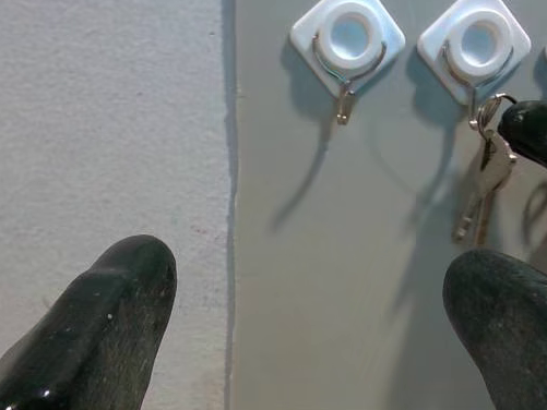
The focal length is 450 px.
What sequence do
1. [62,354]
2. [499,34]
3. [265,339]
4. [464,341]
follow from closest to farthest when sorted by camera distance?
1. [62,354]
2. [464,341]
3. [499,34]
4. [265,339]

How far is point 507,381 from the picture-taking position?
77mm

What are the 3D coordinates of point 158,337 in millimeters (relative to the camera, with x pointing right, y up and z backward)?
(-24, -28, -93)

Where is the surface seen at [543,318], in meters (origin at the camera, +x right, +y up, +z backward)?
(0.043, -0.018, -0.069)

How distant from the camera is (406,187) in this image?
0.22 metres

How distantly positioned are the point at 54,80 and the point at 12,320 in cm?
12.7

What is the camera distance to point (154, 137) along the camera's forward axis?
0.22 metres

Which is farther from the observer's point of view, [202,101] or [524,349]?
[202,101]

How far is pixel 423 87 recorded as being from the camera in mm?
217

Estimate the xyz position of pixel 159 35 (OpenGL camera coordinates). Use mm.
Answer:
(-53, 80, -213)

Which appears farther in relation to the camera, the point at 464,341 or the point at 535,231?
the point at 535,231

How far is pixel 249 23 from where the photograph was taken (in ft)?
0.69

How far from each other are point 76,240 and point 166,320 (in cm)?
15.2

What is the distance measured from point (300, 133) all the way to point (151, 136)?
73mm

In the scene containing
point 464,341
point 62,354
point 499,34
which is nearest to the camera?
point 62,354

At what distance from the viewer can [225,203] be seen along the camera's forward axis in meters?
0.23

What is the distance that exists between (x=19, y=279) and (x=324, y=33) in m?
0.20

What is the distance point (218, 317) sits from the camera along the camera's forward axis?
0.24 metres

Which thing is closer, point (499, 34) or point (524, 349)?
point (524, 349)

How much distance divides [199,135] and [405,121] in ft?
0.33

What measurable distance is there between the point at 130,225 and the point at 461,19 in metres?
0.19

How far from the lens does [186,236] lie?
0.23m

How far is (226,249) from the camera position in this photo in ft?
0.76
